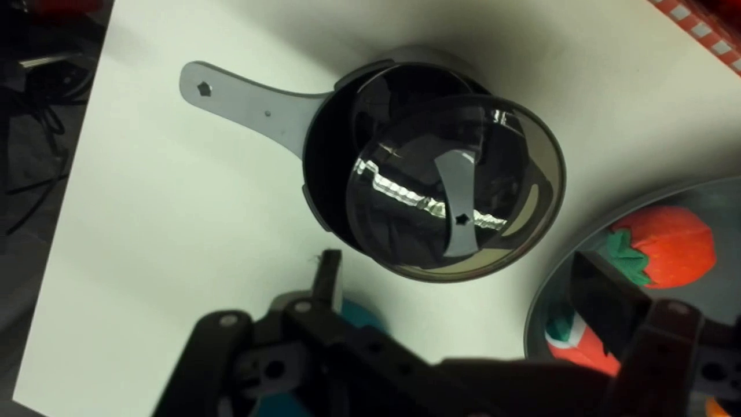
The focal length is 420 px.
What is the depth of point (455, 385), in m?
0.078
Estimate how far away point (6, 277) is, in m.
1.100
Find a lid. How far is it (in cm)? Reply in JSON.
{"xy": [456, 181], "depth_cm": 20.3}
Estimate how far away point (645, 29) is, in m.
0.243
